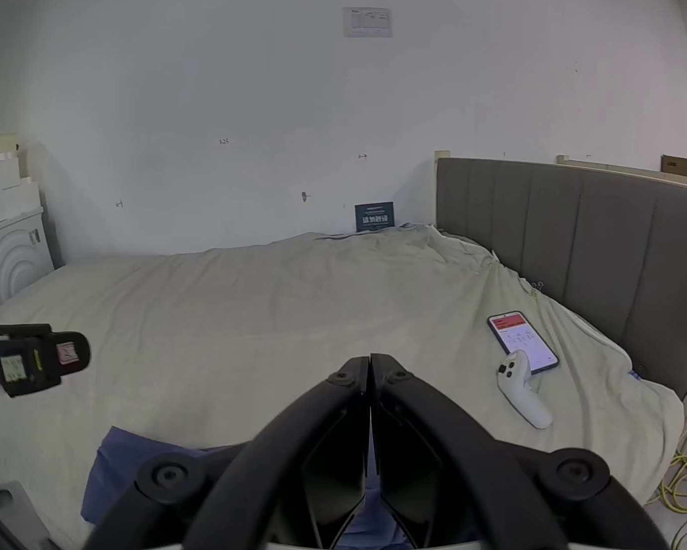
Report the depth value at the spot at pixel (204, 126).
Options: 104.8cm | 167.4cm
104.8cm

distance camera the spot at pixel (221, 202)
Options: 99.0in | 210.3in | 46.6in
46.6in

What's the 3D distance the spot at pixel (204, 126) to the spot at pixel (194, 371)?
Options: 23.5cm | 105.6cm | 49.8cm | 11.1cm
105.6cm

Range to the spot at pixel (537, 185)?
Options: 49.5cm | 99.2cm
49.5cm

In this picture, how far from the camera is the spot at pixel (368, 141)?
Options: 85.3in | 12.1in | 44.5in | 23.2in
44.5in

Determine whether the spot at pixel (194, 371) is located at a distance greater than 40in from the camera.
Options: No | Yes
No

